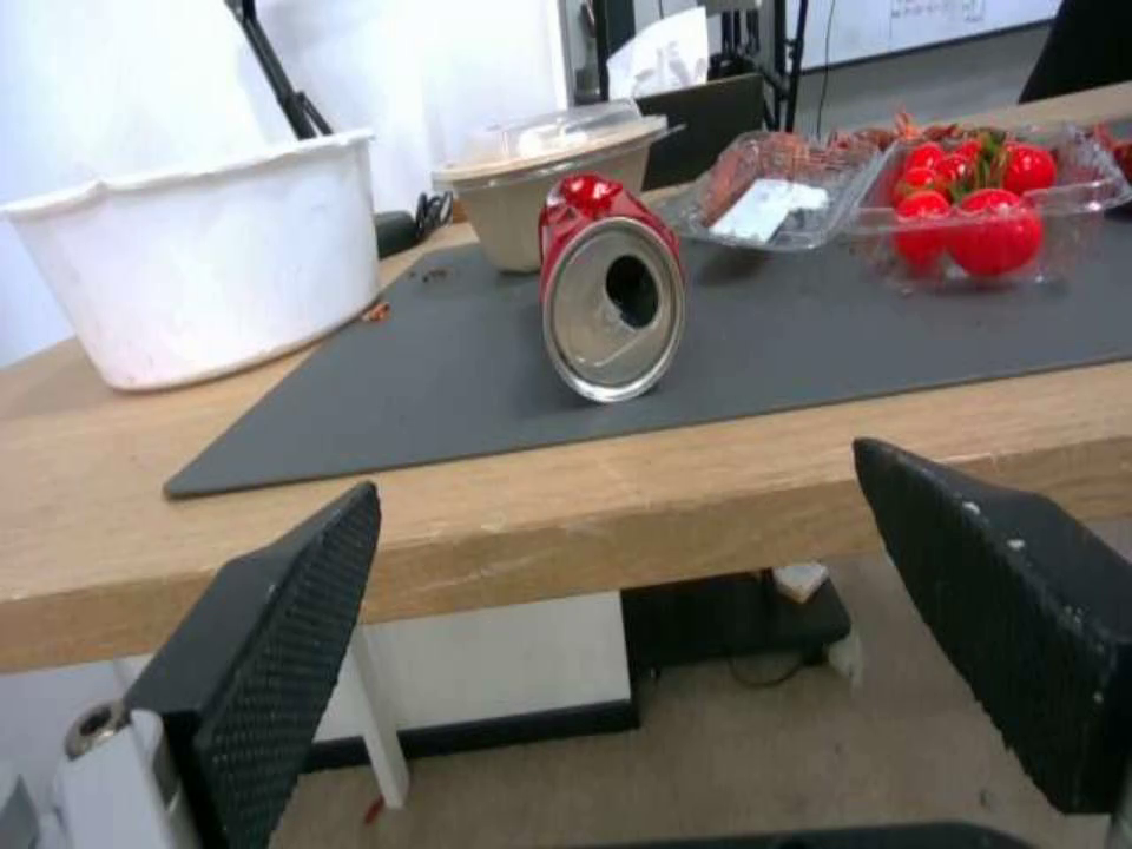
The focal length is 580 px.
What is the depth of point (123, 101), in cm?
75.1
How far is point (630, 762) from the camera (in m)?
1.028
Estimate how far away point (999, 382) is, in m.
0.191
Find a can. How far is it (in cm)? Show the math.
Location: (611, 284)
Edges: (540, 290), (683, 284)
Size in pixels = sqrt((683 - 540)**2 + (290 - 284)**2) = 143 px
Real size ~ 5.3 cm
Depth = focal length * real size / size in pixels = 580 * 5.3 / 143 = 21.5 cm
